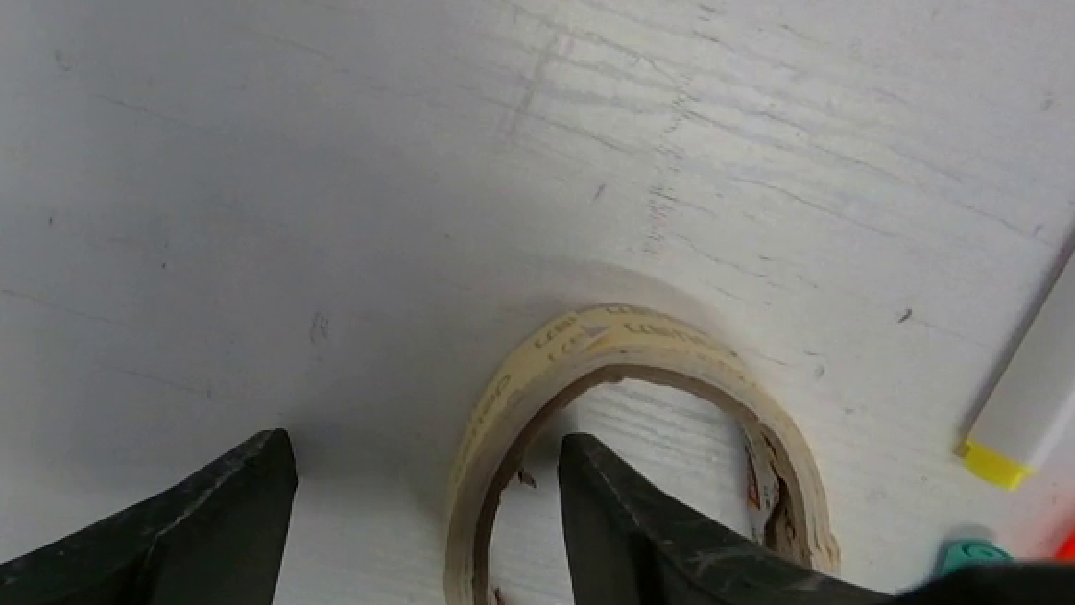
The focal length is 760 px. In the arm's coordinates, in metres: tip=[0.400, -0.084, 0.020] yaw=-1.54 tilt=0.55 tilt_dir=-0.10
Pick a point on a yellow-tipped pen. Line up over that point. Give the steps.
Yellow-tipped pen: at (1026, 402)
Where the gripper would land: (422, 441)
Offset right in the picture ≈ 0.120 m
Offset up in the picture ≈ 0.009 m
Picture right, in the arm's axes = (cos(yaw), sin(yaw)) = (cos(-1.54), sin(-1.54)) = (0.031, -1.000)
Picture up, in the arm's axes = (-sin(yaw), cos(yaw)) = (1.000, 0.031)
Move = offset right * picture right + offset up * picture up = 0.120 * (0.031, -1.000) + 0.009 * (1.000, 0.031) = (0.013, -0.120) m
New position = tip + move = (0.400, -0.084) + (0.013, -0.120) = (0.413, -0.204) m
Distance to move = sqrt(0.013^2 + (-0.120)^2) = 0.121 m
Lined up already (within 0.02 m)? 0.121 >= 0.02, so no
